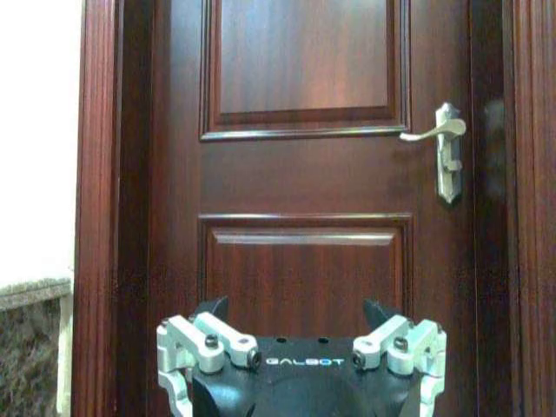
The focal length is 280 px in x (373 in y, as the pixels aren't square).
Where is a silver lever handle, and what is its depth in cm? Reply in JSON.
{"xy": [454, 126], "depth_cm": 51.9}
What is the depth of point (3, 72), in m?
0.579
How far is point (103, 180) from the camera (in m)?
0.523
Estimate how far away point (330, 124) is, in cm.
59.6
